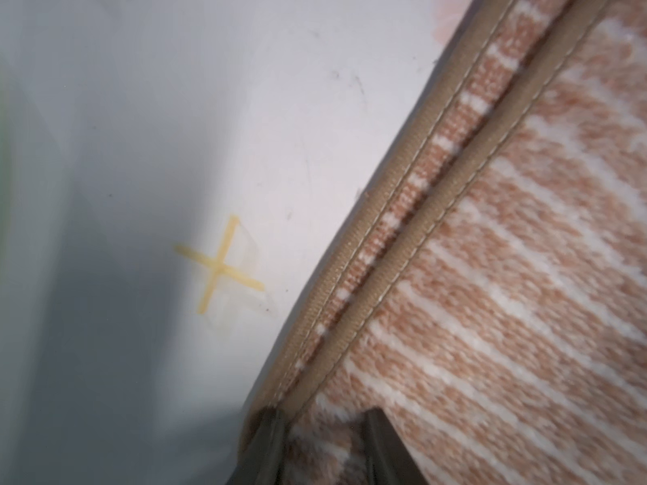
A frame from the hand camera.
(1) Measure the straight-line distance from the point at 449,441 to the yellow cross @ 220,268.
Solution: 9.0 centimetres.
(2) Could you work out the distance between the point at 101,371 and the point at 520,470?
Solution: 14.3 centimetres.
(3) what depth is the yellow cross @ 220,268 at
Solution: 8.8 centimetres.
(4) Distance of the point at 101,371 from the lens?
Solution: 9.2 centimetres.
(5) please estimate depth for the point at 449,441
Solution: 8.4 centimetres.
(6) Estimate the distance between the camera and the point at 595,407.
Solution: 8.2 centimetres.
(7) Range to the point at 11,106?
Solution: 8.5 centimetres.
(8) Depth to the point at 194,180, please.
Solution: 8.6 centimetres.
